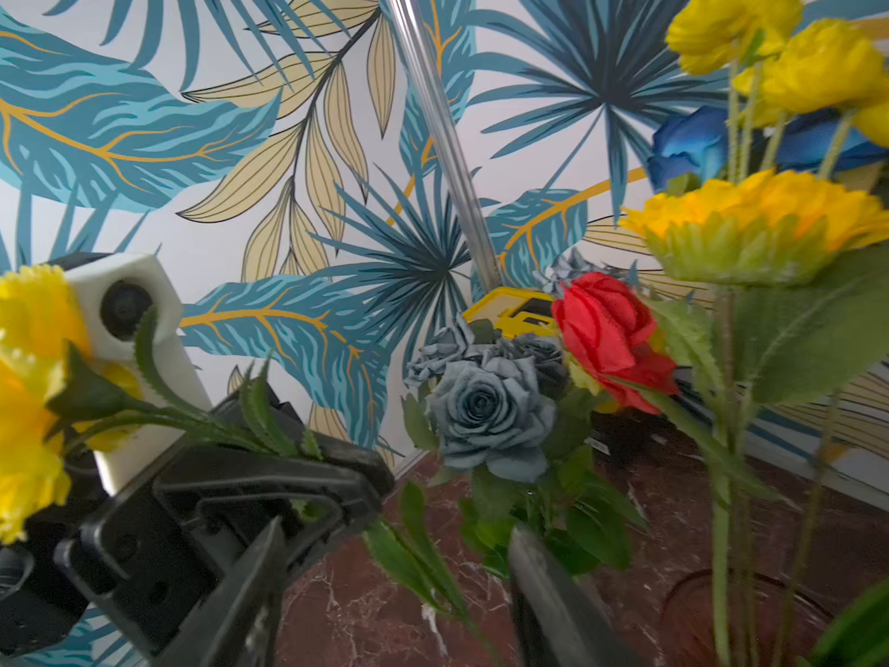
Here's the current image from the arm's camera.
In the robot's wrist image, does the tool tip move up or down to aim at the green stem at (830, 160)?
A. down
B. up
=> B
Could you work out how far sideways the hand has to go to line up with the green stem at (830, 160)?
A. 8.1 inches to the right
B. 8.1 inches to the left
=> A
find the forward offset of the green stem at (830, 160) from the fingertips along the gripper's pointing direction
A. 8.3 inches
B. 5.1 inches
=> B
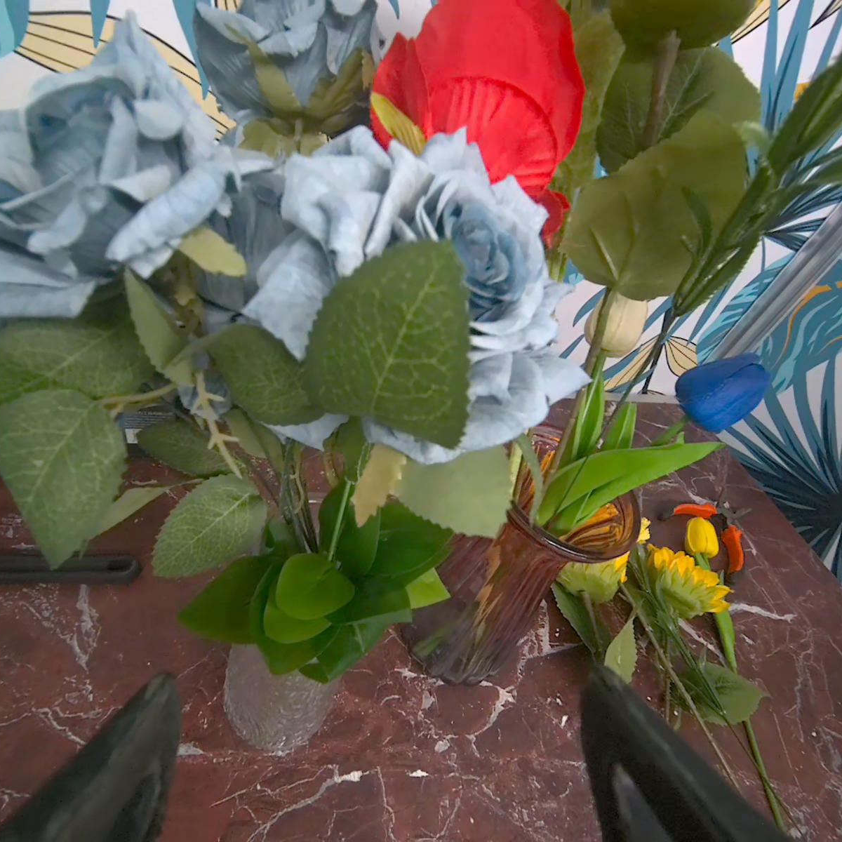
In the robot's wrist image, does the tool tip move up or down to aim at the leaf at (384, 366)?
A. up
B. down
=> A
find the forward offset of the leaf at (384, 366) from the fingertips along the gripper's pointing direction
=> 0.9 inches
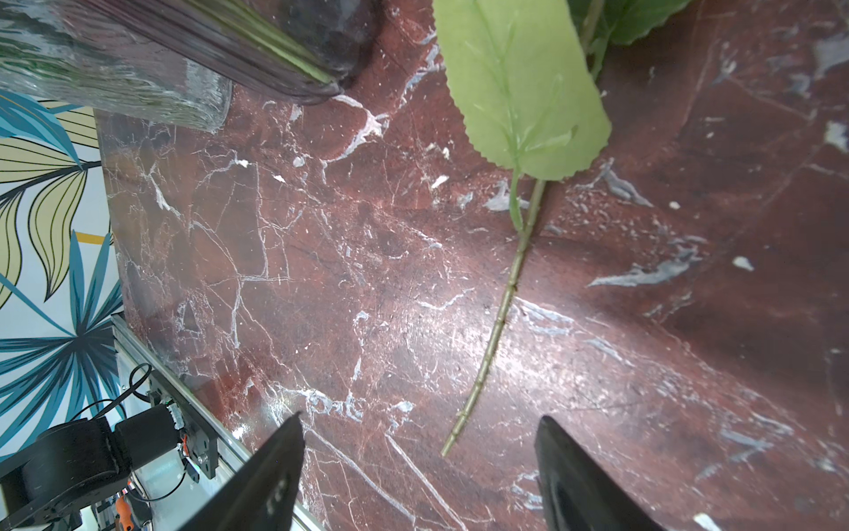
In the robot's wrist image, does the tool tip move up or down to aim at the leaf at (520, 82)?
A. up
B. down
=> A
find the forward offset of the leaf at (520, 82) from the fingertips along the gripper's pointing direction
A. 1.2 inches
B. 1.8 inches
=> B
